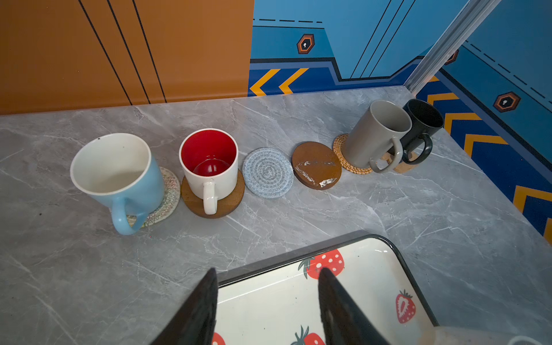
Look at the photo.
Quick one: depth of point (452,118)?
[a] 60.5 cm [b] 31.6 cm

a

how far between point (173,95) and point (378,198)
[a] 35.3 cm [b] 51.1 cm [c] 16.8 cm [d] 24.4 cm

b

Taking depth into account, what's the distance between point (219,239) and point (409,101)?
[a] 47.1 cm [b] 24.7 cm

a

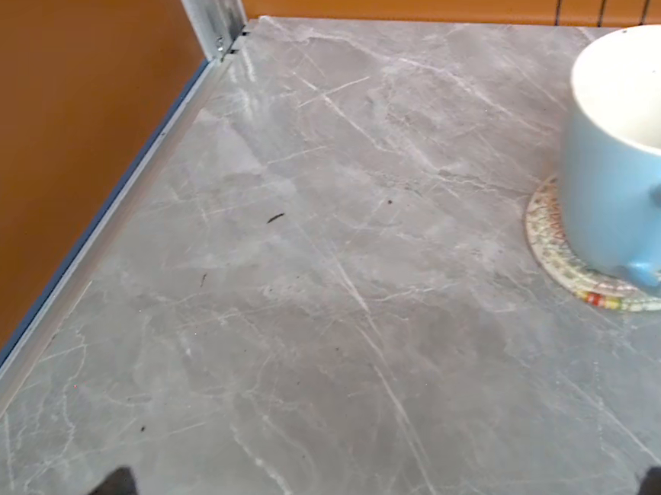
Quick one: depth of point (479,493)?
[a] 23.6 cm [b] 93.2 cm [c] 59.0 cm [d] 37.3 cm

a

how far between point (639,423) and point (486,337)
[a] 16.3 cm [b] 8.1 cm

b

Taking depth into account, what's the distance between point (383,432) and point (255,248)?
[a] 30.1 cm [b] 14.2 cm

b

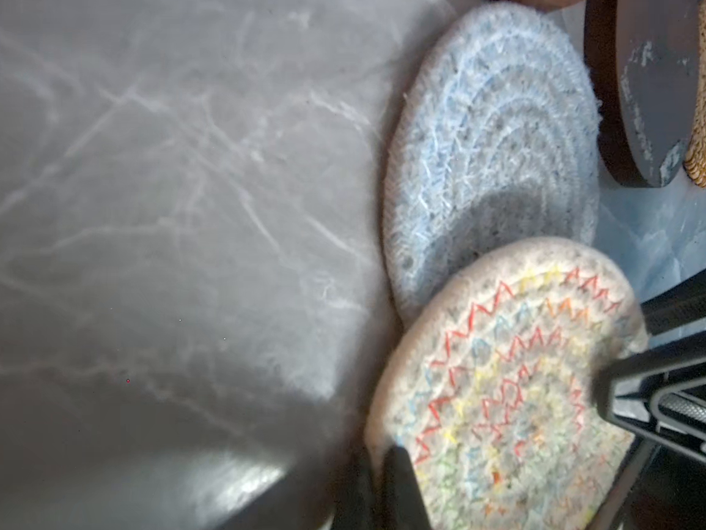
Quick one: depth of point (186,156)?
[a] 3.9 cm [b] 7.1 cm

b

how far between point (115,137) and point (186,156)

1.0 cm

Taking depth into account, what's the distance between point (382,336) and point (218,439)?
[a] 4.1 cm [b] 2.2 cm

a

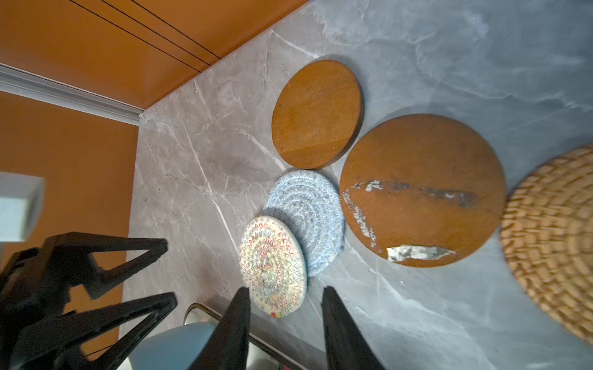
Quick one: depth of point (404,166)?
[a] 26.2 cm [b] 42.3 cm [c] 16.3 cm [d] 68.3 cm

c

how far between point (404,166) and point (509,20)
[a] 5.3 cm [b] 2.5 cm [c] 11.3 cm [d] 24.1 cm

c

Taking depth into account, what's the distance between point (426,165) and point (190,329)?
[a] 8.8 cm [b] 16.9 cm [c] 4.6 cm [d] 32.2 cm

d

